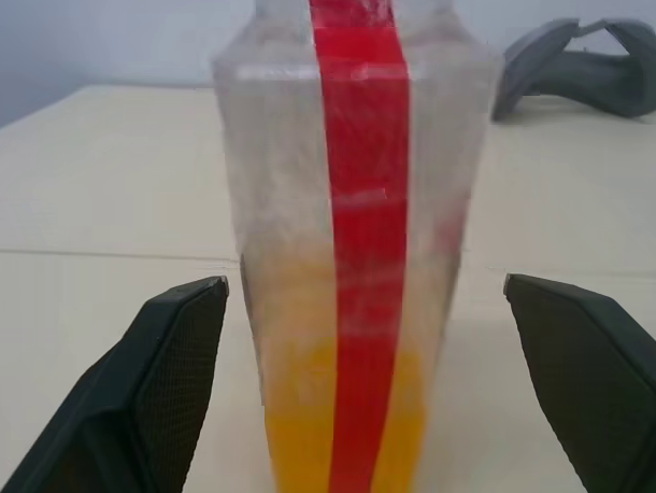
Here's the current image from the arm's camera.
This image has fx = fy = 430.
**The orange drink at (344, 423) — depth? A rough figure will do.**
Depth: 8 centimeters.

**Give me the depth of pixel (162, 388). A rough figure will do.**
Roughly 6 centimeters.

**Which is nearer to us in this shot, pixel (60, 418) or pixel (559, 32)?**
Should be pixel (60, 418).

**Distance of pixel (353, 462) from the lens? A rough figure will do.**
Somewhere near 9 centimeters.

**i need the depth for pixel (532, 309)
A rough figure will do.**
9 centimeters, roughly.

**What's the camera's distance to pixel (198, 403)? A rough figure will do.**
Maybe 8 centimeters.

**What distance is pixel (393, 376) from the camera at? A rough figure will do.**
Approximately 9 centimeters.

